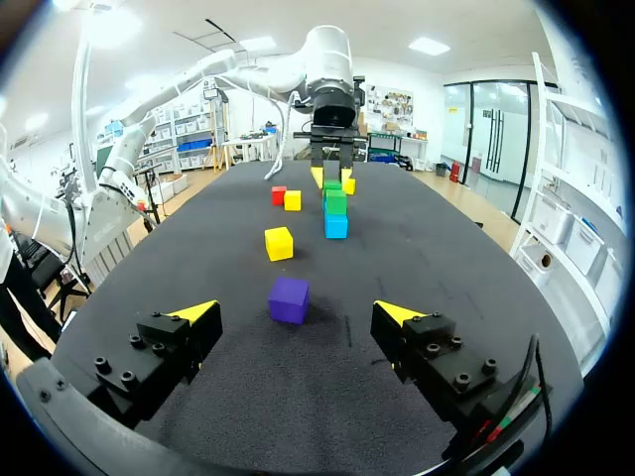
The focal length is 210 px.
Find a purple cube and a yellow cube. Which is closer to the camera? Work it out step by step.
Purple cube: pixel (290, 293), depth: about 17.5 cm
Yellow cube: pixel (279, 240), depth: about 25.3 cm
Comparison: 17.5 < 25.3
Answer: purple cube
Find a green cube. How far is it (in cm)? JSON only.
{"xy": [335, 197], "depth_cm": 30.0}
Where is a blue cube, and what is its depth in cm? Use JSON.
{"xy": [335, 223], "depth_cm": 29.9}
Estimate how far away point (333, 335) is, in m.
0.167
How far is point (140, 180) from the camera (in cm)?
130.0
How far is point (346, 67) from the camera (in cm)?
31.0
